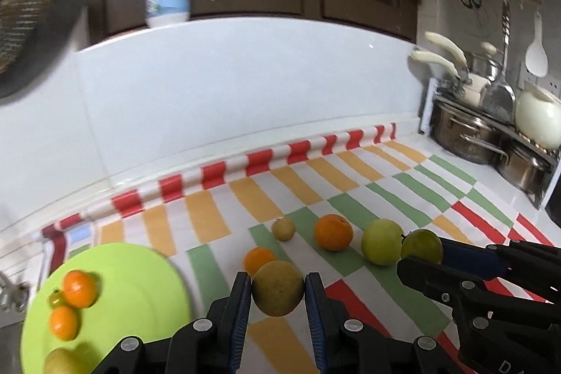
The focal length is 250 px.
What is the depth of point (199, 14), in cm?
26.9
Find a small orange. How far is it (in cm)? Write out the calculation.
Position in the image: (332, 231)
Edges: (315, 226), (352, 238)
Span in the image = sqrt((352 - 315)^2 + (238 - 226)^2) = 39 px
Real span: about 4.2 cm
Distance from the camera = focal length * real span / span in the image = 250 * 4.2 / 39 = 26.9 cm
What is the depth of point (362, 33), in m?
0.345
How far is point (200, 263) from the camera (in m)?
0.255
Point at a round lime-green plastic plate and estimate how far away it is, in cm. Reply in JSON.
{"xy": [143, 299], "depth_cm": 20.8}
